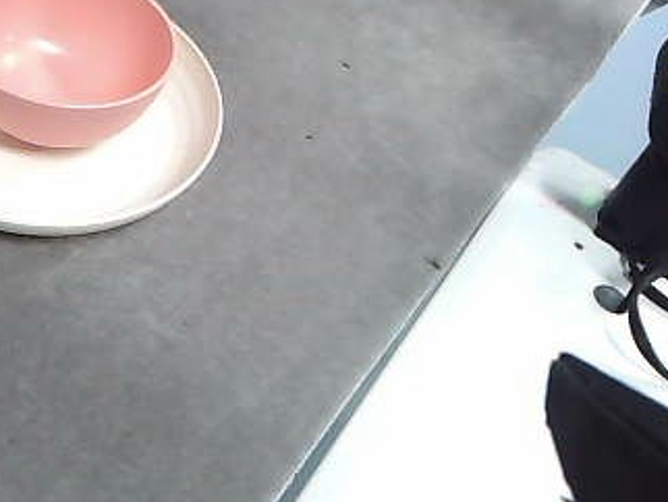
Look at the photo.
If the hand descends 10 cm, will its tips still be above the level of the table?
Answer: yep
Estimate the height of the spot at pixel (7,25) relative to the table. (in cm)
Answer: 3.0 cm
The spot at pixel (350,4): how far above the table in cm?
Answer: 0.0 cm
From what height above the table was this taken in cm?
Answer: 37.6 cm
